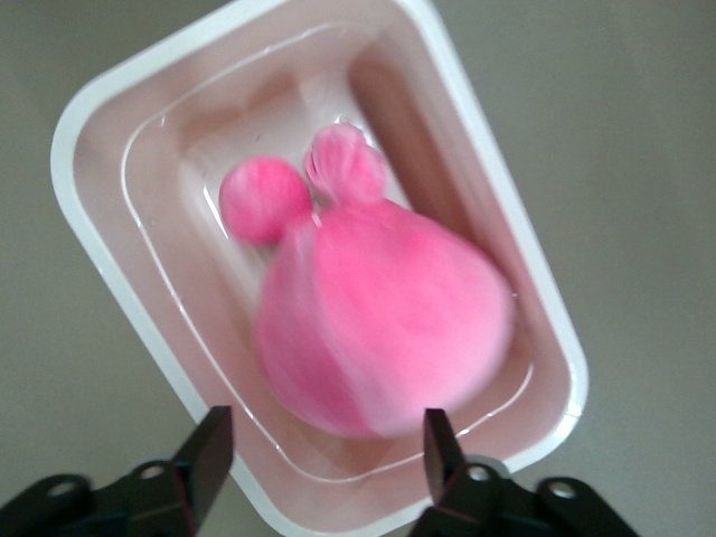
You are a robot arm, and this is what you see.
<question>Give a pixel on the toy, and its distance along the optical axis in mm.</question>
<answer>(386, 324), 256 mm</answer>
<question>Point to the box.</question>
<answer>(102, 256)</answer>
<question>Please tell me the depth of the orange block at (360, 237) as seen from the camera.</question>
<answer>not in this picture</answer>
